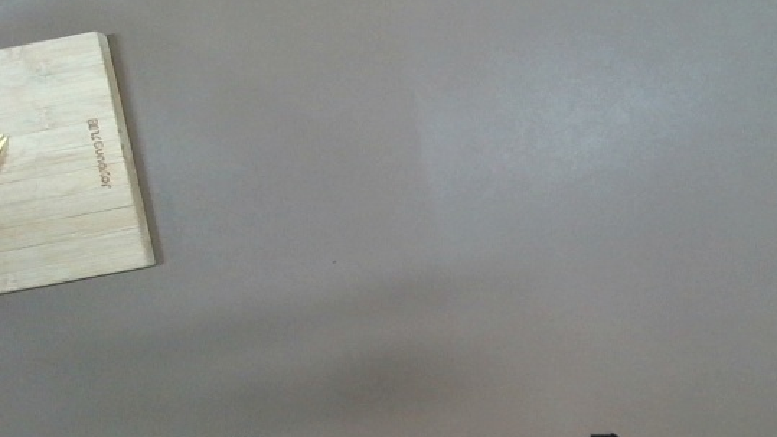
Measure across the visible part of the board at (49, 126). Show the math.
Real size: about 23.2 cm
Endpoints: (34, 44), (78, 278)
Size in the image = sqrt((78 - 34)^2 + (278 - 44)^2) = 238 px
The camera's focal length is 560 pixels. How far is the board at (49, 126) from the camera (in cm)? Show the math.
Depth = focal length * real size / size in the image = 560 * 23.2 / 238 = 54.6 cm
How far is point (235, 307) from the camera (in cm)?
57.4
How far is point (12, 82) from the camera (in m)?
0.540
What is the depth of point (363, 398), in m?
0.578
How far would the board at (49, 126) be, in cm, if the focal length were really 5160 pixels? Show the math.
Depth = focal length * real size / size in the image = 5160 * 23.2 / 238 = 503.0 cm
